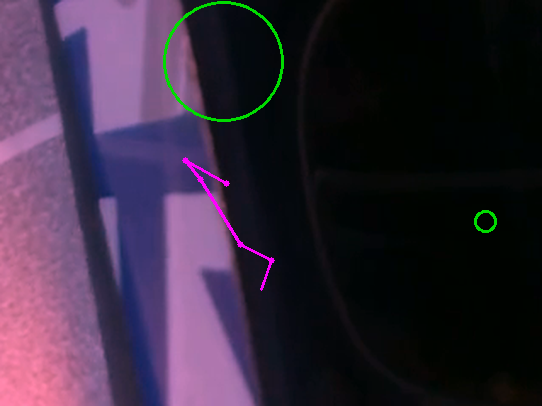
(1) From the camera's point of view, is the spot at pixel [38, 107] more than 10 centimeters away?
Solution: yes
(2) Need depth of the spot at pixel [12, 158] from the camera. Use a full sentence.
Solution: From the lens, the spot at pixel [12, 158] is about 14.2 centimeters away.
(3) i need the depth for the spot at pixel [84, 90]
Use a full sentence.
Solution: Measured from the camera, the spot at pixel [84, 90] is 13.7 centimeters away.
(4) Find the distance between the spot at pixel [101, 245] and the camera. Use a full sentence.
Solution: Looking through the camera, the spot at pixel [101, 245] is about 14.4 centimeters away.
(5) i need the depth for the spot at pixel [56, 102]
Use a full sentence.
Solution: The camera is separated from the spot at pixel [56, 102] by 14.3 centimeters.
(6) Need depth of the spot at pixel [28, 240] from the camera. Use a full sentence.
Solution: The range from the camera to the spot at pixel [28, 240] is 14.3 centimeters.
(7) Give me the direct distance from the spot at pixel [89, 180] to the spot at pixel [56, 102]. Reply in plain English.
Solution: Straight-line distance, the spot at pixel [89, 180] to the spot at pixel [56, 102]: 1.2 centimeters.
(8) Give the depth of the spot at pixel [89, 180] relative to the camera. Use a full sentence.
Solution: The distance from the camera to the spot at pixel [89, 180] comes out to 14.3 centimeters.
